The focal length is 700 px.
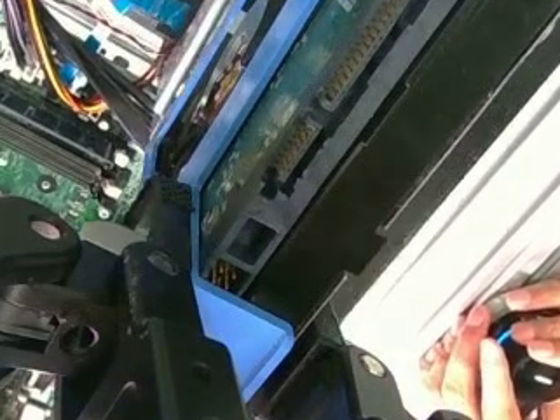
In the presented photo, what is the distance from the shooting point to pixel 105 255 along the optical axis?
0.113 m

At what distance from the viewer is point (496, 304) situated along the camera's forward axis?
1.615 feet

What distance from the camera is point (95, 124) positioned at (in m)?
0.390

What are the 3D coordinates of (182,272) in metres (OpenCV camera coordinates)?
(-0.016, 0.010, 0.113)

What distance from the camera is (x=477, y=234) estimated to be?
0.478 metres

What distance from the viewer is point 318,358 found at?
0.129m

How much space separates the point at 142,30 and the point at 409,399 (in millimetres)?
337

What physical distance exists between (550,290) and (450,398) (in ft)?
0.312

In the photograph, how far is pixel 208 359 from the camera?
3.44 inches

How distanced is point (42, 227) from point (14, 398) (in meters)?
0.418

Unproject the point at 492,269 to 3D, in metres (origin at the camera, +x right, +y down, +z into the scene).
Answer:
(0.143, 0.041, 0.491)

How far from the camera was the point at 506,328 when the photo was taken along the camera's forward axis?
476 mm

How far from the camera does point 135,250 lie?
0.367 feet

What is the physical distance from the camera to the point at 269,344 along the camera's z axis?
0.130 meters

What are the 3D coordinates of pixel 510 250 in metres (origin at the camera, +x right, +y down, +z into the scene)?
(0.152, 0.028, 0.486)

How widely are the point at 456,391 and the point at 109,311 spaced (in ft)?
1.351

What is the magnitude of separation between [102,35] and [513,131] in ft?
0.837
